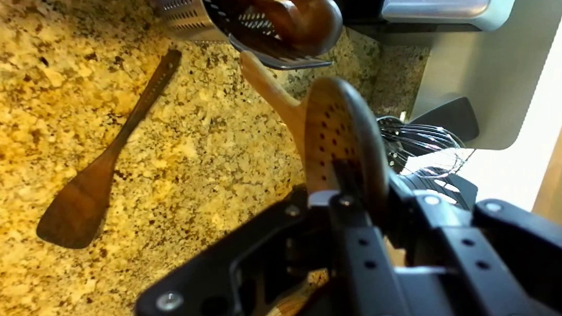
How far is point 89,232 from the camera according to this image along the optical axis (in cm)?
55.8

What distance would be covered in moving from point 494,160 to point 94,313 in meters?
0.67

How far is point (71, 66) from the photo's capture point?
1.687 ft

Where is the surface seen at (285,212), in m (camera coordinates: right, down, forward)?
(0.002, 0.017, 0.122)

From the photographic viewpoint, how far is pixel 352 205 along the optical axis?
0.399 ft

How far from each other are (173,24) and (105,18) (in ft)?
0.29

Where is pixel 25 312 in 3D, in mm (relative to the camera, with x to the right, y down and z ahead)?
(-365, 221, 560)

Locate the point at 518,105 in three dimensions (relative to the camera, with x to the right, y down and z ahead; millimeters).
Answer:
(356, -79, 558)

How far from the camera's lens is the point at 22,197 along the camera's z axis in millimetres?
523

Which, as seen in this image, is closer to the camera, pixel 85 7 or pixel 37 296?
pixel 85 7

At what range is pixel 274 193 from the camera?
28.80 inches

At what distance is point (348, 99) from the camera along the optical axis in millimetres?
149

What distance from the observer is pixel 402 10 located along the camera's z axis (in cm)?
58.2

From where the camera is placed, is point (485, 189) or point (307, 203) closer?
point (307, 203)

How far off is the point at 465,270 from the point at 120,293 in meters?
0.64

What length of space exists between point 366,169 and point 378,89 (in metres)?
0.68

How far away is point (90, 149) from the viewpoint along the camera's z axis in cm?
55.0

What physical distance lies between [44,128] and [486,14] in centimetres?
60.2

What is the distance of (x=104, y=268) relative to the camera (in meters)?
0.60

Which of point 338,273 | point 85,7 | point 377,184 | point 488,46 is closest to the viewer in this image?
point 338,273

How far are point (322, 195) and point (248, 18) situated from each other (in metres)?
0.38

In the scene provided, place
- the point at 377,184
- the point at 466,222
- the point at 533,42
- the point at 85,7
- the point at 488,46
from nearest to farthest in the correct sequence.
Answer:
the point at 466,222 < the point at 377,184 < the point at 85,7 < the point at 533,42 < the point at 488,46

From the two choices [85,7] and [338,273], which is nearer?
[338,273]
